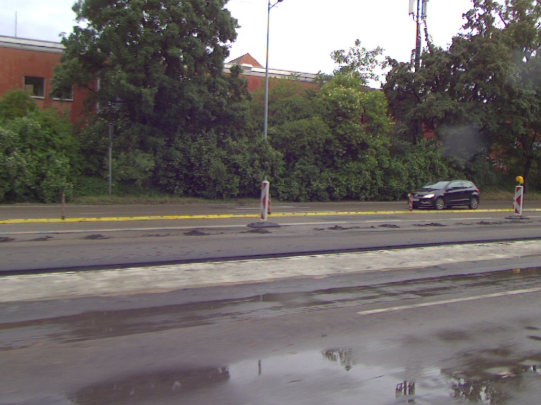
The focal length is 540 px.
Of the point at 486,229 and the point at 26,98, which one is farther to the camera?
the point at 26,98

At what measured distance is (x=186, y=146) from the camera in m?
24.8

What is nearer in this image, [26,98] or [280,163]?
[26,98]

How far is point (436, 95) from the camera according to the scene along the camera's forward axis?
1311 inches

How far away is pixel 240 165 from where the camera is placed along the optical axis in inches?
1023

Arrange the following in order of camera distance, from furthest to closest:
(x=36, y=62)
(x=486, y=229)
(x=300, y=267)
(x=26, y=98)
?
1. (x=36, y=62)
2. (x=26, y=98)
3. (x=486, y=229)
4. (x=300, y=267)

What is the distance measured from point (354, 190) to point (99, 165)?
46.1 feet

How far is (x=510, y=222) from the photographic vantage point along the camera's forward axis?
17.4m

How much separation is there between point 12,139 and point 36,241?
40.9 ft

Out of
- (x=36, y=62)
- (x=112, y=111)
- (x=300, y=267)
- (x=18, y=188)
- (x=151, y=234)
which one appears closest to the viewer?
(x=300, y=267)

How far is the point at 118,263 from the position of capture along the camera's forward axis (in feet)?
28.3

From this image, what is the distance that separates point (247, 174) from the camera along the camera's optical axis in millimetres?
26208

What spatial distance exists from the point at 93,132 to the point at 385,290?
2012cm

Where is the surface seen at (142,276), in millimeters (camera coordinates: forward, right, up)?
(8018, -1934, -1066)

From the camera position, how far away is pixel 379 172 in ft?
104

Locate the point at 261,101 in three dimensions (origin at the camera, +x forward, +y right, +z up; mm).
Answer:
(27053, -457, 4946)

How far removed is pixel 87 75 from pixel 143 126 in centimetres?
358

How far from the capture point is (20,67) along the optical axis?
2839cm

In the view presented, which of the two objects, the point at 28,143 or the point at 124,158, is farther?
the point at 124,158

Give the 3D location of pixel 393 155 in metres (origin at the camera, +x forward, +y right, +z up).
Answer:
(31.47, 7.18, 2.66)

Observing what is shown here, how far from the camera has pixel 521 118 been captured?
1534 inches

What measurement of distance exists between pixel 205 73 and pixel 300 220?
1184 cm

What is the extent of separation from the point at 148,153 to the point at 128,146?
3.21 feet
